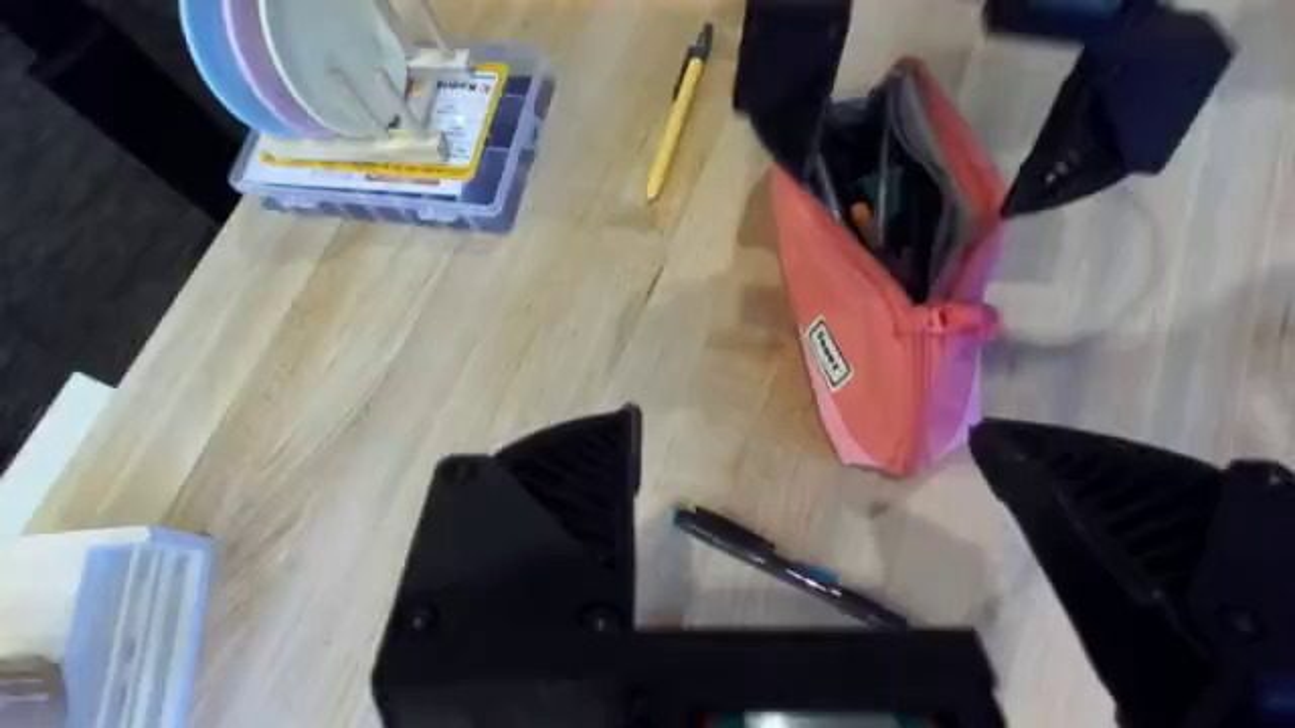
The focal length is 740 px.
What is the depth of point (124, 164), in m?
1.736
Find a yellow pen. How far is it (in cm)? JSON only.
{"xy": [695, 61], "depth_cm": 50.9}
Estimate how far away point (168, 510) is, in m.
0.453
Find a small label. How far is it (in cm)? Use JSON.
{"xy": [834, 367], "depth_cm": 38.7}
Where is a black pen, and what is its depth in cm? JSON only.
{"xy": [725, 534], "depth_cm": 39.0}
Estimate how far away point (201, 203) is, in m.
1.403
